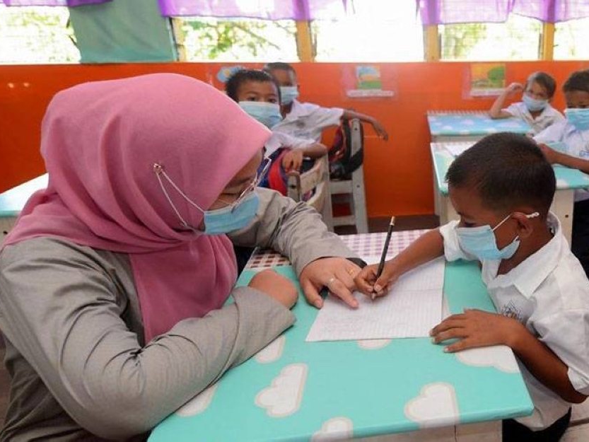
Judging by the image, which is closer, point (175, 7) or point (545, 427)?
point (545, 427)

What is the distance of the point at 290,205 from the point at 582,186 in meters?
1.11

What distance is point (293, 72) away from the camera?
3.04m

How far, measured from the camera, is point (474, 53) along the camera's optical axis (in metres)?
3.47

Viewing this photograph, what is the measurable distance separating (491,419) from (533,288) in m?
0.36

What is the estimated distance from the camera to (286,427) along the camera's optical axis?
1.97 ft

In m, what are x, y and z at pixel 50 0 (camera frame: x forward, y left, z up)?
(3.29, 1.68, 1.52)

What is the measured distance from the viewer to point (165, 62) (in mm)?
3486

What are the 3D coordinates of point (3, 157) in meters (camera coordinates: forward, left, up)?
(3.80, 2.31, 0.51)

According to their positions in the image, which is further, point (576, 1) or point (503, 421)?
point (576, 1)

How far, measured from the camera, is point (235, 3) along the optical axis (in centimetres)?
327

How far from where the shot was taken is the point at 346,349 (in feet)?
2.46

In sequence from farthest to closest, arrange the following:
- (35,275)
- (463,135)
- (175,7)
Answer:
(175,7), (463,135), (35,275)

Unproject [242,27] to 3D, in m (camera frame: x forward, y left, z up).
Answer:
(3.51, 0.39, 1.45)

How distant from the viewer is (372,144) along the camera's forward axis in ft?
11.9

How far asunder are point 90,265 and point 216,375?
26 cm

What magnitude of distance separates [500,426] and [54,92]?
12.6 ft

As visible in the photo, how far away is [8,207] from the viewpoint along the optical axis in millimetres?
1784

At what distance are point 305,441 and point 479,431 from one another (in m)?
0.24

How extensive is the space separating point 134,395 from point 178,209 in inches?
12.5

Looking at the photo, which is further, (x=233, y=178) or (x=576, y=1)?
(x=576, y=1)

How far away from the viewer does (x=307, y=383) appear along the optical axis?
680 mm

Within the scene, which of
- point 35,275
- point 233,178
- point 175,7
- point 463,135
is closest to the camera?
point 35,275
